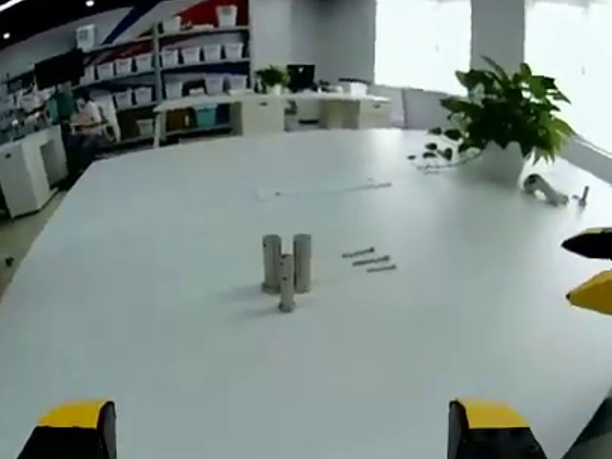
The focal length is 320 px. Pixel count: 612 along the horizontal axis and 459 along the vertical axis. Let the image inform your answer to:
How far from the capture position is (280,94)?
3156mm

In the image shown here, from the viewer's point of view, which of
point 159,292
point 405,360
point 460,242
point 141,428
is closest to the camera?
point 141,428

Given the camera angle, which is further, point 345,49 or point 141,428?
point 345,49

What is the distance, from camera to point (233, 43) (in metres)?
4.536

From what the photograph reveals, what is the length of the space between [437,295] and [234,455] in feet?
0.916

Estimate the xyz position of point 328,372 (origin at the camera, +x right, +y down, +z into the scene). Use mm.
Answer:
(21, 121, 254)

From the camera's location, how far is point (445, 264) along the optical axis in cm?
41.0

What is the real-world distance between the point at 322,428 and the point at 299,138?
976 mm

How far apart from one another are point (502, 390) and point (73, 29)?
6.134 meters

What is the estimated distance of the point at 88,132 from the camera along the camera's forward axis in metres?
3.170

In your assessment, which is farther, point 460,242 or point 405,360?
point 460,242

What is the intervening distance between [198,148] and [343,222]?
65.1 cm

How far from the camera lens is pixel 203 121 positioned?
450.3cm

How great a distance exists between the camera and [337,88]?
3666 millimetres

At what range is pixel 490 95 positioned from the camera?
75.6 centimetres

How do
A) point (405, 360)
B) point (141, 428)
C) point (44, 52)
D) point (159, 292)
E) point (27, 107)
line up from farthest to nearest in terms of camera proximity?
point (44, 52) → point (27, 107) → point (159, 292) → point (405, 360) → point (141, 428)

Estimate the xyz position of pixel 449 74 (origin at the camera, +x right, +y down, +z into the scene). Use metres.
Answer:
(1.577, -1.708, 2.952)

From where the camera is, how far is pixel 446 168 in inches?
33.38

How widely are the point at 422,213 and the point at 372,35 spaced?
4478 mm

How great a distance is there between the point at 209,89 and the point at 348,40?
92.91 inches

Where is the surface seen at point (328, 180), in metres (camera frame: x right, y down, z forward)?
(0.049, -0.106, 0.684)

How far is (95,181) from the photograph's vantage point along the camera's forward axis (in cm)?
71.7
